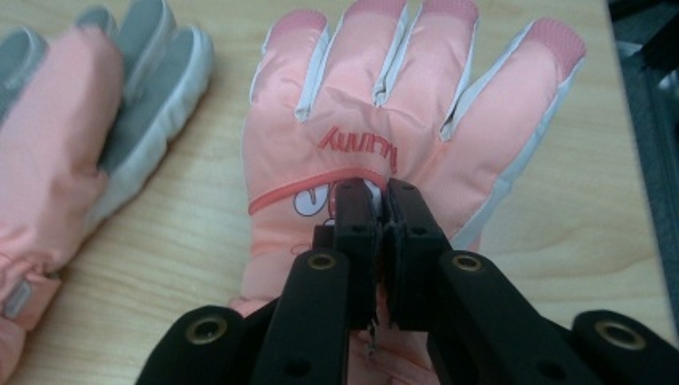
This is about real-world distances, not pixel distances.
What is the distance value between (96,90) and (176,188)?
0.185 feet

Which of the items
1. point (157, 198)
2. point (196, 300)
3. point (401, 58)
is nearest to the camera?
point (401, 58)

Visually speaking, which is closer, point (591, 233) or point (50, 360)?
point (50, 360)

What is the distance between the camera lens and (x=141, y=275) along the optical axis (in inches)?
6.30

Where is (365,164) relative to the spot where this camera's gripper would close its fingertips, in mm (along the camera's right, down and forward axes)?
(0, -16, 7)

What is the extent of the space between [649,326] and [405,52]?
0.165m

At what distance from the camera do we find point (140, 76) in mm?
175

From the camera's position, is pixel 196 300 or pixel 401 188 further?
pixel 196 300

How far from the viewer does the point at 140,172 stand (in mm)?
171

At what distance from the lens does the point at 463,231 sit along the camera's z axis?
0.431ft

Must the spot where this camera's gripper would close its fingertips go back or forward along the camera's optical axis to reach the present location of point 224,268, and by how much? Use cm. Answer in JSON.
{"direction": "forward", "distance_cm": 5.0}

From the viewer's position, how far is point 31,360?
0.472 ft

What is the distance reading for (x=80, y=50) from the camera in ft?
0.472

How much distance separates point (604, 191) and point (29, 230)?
10.53 inches

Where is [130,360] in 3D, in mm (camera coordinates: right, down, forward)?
(-88, 71, 145)

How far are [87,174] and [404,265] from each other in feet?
0.458

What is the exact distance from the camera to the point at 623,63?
103.9cm

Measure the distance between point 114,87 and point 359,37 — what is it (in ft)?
0.358

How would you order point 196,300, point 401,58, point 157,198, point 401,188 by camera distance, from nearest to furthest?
point 401,188 → point 401,58 → point 196,300 → point 157,198

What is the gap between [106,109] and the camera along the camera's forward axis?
14.9 centimetres

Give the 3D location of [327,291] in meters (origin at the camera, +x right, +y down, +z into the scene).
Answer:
(-0.002, 0.018, 0.064)

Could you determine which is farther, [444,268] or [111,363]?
[111,363]

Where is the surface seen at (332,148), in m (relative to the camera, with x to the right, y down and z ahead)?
(-0.002, -0.015, 0.118)

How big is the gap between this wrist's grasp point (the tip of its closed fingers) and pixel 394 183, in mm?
13

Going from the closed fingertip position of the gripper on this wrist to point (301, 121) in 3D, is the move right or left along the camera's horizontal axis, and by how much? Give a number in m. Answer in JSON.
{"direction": "left", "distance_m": 0.022}

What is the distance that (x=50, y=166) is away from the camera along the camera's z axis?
0.443ft

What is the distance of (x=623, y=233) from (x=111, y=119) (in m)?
0.253
